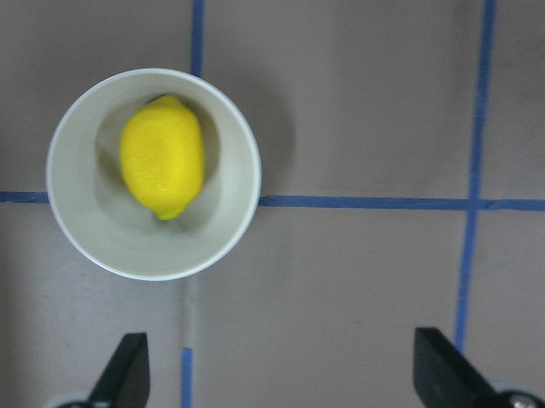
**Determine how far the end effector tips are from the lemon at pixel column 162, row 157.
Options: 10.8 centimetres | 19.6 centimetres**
19.6 centimetres

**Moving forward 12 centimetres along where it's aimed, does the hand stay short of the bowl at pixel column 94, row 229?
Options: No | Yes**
Yes

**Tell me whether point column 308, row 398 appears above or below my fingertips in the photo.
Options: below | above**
below

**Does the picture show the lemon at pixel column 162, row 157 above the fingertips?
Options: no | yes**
yes

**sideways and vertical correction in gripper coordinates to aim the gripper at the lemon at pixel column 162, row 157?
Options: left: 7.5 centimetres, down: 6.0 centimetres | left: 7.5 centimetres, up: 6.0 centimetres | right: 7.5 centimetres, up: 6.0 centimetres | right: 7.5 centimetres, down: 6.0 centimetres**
left: 7.5 centimetres, up: 6.0 centimetres

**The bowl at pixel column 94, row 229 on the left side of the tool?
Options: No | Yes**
Yes

